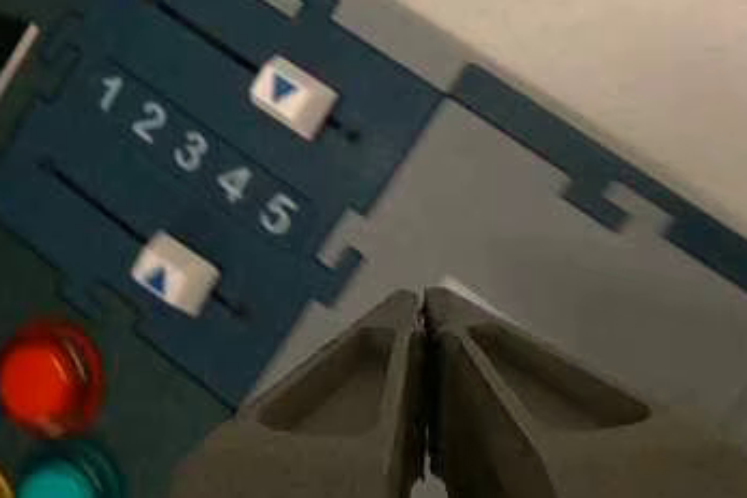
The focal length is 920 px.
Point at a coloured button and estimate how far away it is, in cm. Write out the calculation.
Pixel: (50, 374)
Edge pixels: (49, 320), (49, 436)
Size in pixels = 436 − 320 = 116 px
Real size ≈ 3.1 cm
Depth = focal length × real size / size in pixels = 920 × 3.1 / 116 = 24.6 cm
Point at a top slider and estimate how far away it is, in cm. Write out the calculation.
Pixel: (291, 93)
Edge pixels: (259, 74), (325, 118)
Size in pixels = √((325 − 259)² + (118 − 74)²) = 79 px
Real size ≈ 2.0 cm
Depth = focal length × real size / size in pixels = 920 × 2.0 / 79 = 23.3 cm
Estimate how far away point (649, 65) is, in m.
0.306
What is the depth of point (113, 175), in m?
0.253
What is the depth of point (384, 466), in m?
0.082
